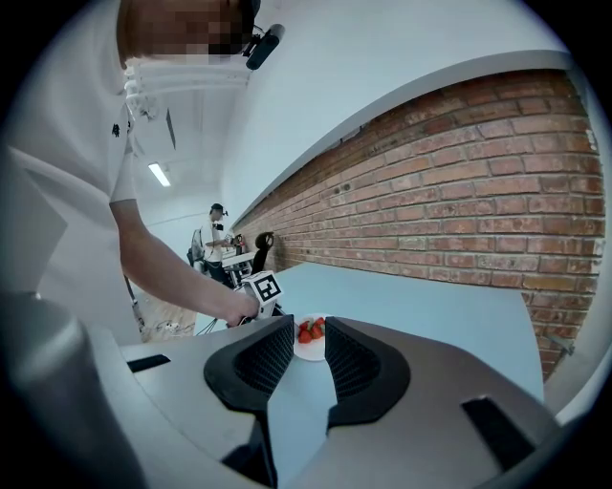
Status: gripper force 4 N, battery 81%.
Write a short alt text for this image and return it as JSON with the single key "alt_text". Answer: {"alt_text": "Wide-angle view past black gripper fingers to a white plate of red items on a pale blue table beside a brick wall"}
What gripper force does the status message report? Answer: 4 N
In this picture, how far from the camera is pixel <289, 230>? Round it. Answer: Around 1.26 meters.
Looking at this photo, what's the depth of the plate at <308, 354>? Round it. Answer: Around 0.29 meters.
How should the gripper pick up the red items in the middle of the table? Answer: Close the jaws slowly and use only light pressure, since they look like soft fruit that could bruise.
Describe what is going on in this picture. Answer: A gripper with black ribbed fingers points toward a pale blue table, where a white plate holds some red items. A person in a white top stands on the left with a hand on a device carrying a black and white square marker. Behind them are another person in a cap and a long red brick wall.
